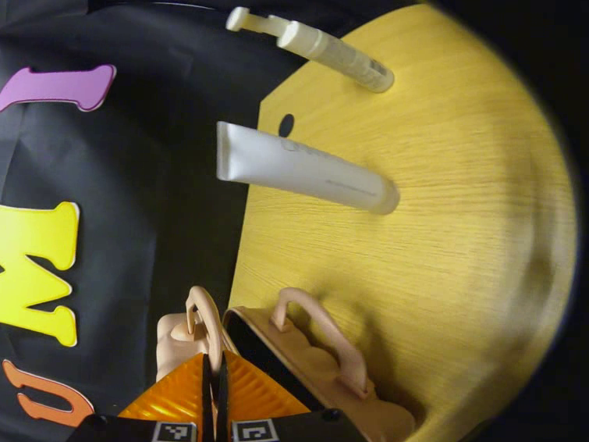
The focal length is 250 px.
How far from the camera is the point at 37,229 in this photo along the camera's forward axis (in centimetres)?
27.1

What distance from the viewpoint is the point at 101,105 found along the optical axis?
0.334 m

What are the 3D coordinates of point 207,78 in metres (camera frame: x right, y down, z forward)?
(-0.159, -0.371, 0.448)

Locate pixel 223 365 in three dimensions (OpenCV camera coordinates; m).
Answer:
(-0.031, 0.085, 0.104)

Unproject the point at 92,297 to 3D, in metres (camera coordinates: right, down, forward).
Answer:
(-0.369, 0.161, 0.325)

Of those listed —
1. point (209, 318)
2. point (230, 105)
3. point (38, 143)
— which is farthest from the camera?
point (230, 105)

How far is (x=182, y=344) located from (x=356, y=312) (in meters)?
0.186

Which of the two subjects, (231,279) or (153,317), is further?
(231,279)

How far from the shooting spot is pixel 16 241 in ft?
0.796

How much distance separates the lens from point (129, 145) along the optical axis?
0.373m

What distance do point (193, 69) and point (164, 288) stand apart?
54.5cm

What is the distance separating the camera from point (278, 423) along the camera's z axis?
0.182 ft

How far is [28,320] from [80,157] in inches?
16.39

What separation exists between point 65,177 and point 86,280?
0.768ft

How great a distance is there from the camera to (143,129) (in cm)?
38.6

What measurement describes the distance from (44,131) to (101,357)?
56.9cm

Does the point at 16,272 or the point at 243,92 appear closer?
the point at 16,272

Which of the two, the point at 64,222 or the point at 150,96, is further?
the point at 150,96

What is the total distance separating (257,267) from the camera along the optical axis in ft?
1.413

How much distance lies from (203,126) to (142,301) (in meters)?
0.421

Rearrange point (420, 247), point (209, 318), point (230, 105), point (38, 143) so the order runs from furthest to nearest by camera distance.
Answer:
point (230, 105) → point (38, 143) → point (420, 247) → point (209, 318)

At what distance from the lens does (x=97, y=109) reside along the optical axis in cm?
33.0

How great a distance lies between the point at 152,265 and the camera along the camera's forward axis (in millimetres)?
392
